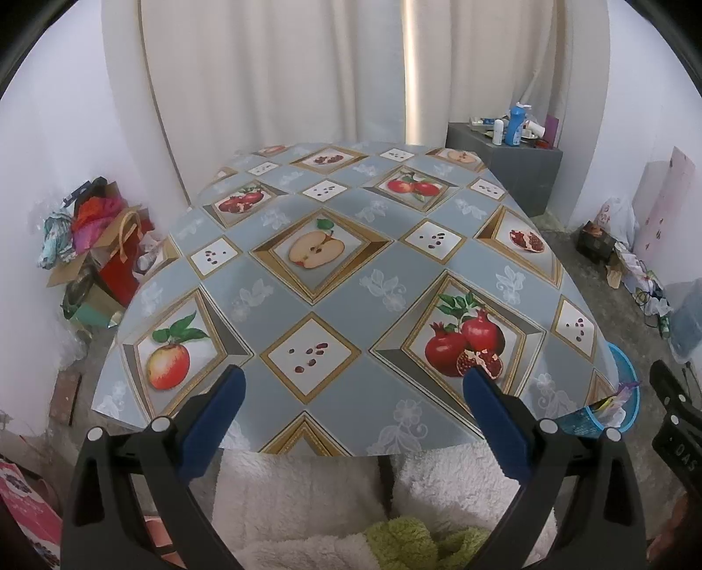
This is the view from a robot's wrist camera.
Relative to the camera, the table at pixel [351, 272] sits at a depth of 30 cm.
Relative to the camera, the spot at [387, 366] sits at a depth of 22 cm.
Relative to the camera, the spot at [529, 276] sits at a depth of 28 cm.
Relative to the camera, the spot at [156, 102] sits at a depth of 80 cm.
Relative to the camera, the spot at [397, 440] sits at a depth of 18 cm.
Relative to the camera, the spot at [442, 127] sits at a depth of 100 cm.
